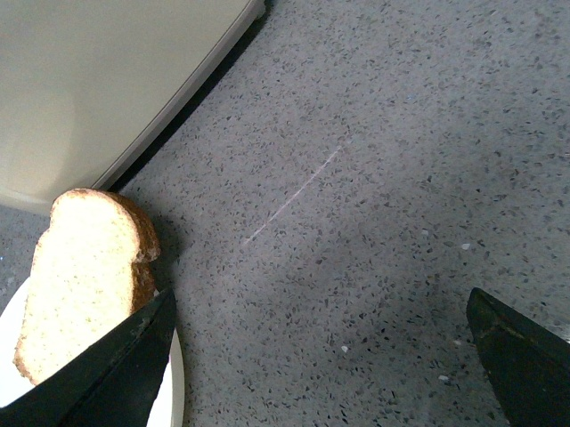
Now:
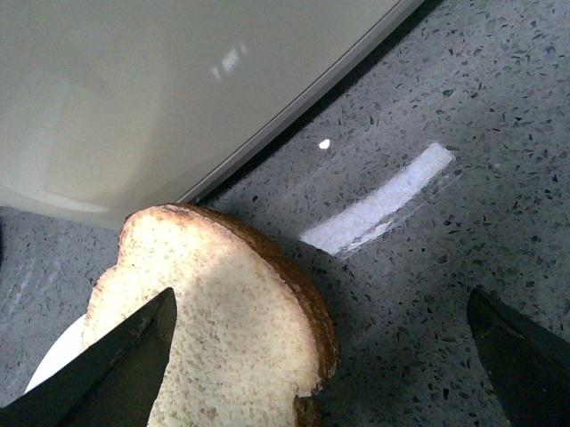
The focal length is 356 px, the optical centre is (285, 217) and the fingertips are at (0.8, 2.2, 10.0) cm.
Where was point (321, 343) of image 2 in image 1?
[142, 235]
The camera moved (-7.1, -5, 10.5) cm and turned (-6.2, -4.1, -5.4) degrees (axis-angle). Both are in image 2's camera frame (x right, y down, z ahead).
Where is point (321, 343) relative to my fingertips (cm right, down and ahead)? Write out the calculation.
In image 1: (142, 235)
Lens distortion: small
With the camera's turn undone = (142, 235) rotated by (6.2, 4.1, 5.4) degrees = (171, 184)
Parallax in y = 184 - 343 = -159 px
Pixels from centre = 184 - 217 = -33 px
Depth = (focal length * move down - pixels from centre * move ahead) / parallax = (356 * (-5) - (-33) * 10.5) / (-159) = (-1780 - (-346.5)) / (-159) = -1433.5 / (-159) = 9.0 cm
Right of the camera = (x - centre x) * depth / focal length = (321 - 285) * 9.0 / 356 = 0.9 cm
Down from the camera = (y - centre y) * depth / focal length = (343 - 217) * 9.0 / 356 = 3.2 cm
Offset = (right, down, depth) - fingertips = (0.9, 3.2, 9.0) - (0.8, 2.2, 10.0) = (0.1, 1.0, -1.0) cm
Between the fingers? yes
